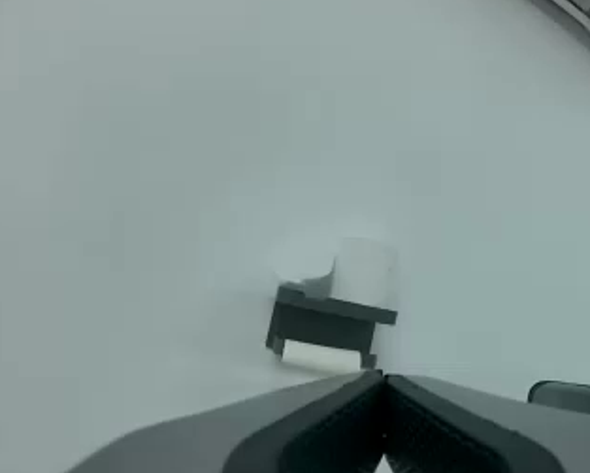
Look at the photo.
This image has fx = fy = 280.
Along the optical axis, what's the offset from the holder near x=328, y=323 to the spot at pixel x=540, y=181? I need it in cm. 8.2 centimetres.
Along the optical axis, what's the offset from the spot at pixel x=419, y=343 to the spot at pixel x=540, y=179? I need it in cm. 8.0 centimetres.
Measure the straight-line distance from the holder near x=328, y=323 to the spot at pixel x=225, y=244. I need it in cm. 21.3 centimetres.
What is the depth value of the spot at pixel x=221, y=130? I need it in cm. 52.0 centimetres.
